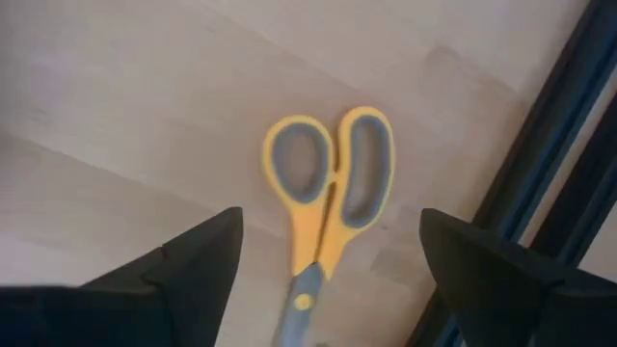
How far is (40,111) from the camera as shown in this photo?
0.149 meters

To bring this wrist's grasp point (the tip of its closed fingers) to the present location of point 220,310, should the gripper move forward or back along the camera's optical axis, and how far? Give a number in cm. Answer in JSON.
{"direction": "back", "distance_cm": 2.3}

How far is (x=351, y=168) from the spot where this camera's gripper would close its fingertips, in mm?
67

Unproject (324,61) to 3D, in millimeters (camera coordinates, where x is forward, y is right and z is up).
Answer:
(168, 9, 59)

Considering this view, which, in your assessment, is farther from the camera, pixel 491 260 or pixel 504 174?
pixel 504 174

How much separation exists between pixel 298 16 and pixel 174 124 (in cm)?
8.4

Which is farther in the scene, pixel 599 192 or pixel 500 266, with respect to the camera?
pixel 599 192

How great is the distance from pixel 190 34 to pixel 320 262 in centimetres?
13.9

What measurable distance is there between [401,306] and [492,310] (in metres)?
0.136

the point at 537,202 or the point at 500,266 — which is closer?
the point at 500,266

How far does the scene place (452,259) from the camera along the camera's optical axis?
3.44 inches

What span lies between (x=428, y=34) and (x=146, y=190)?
0.175 metres

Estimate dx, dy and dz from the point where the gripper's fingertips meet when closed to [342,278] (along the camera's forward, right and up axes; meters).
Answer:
(0.078, 0.011, -0.045)

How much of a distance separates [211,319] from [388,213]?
0.425ft

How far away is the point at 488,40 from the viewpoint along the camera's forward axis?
7.15 inches

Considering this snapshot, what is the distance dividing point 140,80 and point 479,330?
0.169 meters

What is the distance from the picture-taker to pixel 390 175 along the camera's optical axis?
177 millimetres

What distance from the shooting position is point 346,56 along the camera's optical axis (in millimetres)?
169

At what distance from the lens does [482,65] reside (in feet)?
0.601

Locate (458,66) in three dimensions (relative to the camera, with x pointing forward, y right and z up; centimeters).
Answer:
(18.1, 8.8, 6.1)

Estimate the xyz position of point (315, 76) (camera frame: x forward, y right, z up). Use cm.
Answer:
(16.8, 0.5, 5.1)

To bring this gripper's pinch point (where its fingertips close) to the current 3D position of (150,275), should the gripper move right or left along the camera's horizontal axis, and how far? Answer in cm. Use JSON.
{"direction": "left", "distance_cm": 4.1}

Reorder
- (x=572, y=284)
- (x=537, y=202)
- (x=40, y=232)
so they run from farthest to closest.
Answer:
(x=537, y=202), (x=40, y=232), (x=572, y=284)

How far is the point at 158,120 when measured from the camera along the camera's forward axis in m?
0.158

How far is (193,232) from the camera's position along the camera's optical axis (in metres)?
0.082

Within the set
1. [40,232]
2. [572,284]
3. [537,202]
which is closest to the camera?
[572,284]

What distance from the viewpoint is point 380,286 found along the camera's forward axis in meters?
0.192
